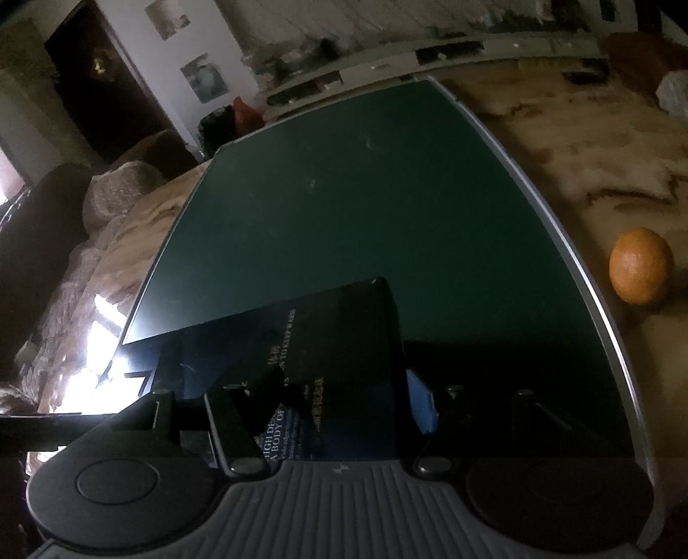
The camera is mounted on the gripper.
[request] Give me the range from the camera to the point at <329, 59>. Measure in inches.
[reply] 62.4 in
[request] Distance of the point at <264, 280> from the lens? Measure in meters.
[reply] 0.348 m
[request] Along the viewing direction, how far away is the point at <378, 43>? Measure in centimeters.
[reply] 153.2 cm
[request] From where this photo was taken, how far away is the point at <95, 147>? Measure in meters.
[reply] 1.948 m
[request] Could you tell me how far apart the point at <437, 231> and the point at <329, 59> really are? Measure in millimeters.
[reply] 1902 mm
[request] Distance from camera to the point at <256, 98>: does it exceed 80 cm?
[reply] Yes
